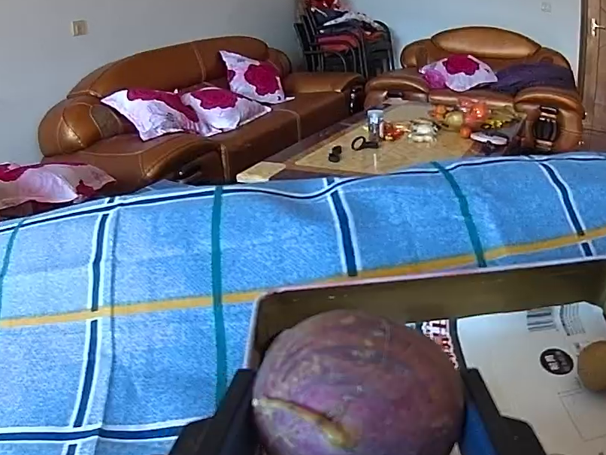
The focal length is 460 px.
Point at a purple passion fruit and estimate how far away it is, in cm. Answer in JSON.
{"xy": [359, 415], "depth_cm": 8.5}
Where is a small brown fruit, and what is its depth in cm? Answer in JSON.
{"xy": [605, 366], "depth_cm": 19.6}
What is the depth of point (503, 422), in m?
0.090
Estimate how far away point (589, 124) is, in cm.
368.6
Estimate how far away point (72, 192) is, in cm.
114.9
